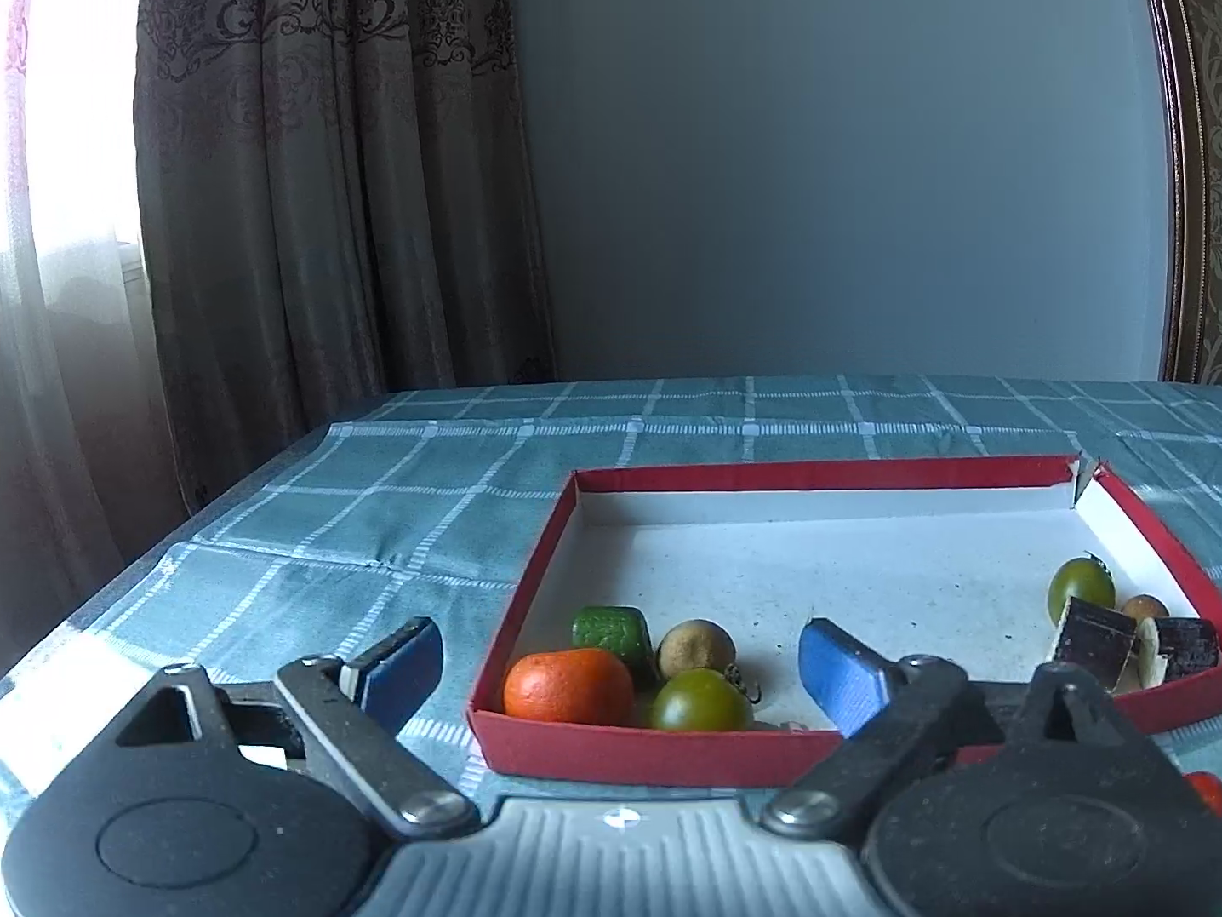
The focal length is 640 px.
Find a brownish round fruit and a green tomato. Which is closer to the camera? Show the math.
Brownish round fruit: at (695, 649), depth: about 22.9 cm
Green tomato: at (699, 700), depth: about 19.8 cm
Comparison: 19.8 < 22.9
Answer: green tomato
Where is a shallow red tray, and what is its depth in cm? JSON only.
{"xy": [638, 753], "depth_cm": 19.0}
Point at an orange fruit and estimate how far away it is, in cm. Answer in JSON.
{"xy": [568, 687], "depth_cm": 20.0}
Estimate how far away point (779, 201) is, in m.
1.079
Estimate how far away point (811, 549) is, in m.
0.324
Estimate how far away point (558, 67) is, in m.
1.119
